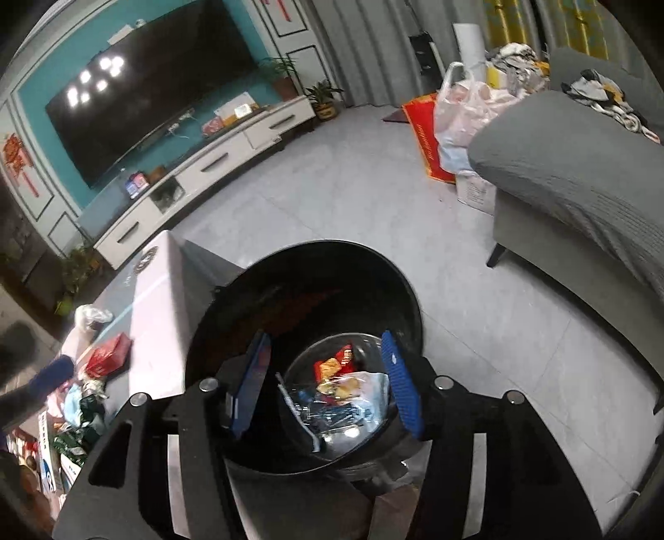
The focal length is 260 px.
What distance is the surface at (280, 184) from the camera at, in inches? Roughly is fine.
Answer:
56 inches
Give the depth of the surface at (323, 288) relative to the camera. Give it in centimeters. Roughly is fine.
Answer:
30 centimeters
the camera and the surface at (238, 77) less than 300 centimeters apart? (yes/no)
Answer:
yes
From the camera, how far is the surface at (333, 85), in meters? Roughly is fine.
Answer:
2.02 meters
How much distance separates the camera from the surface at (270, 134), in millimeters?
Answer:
1730 millimeters
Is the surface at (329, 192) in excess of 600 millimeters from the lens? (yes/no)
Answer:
yes
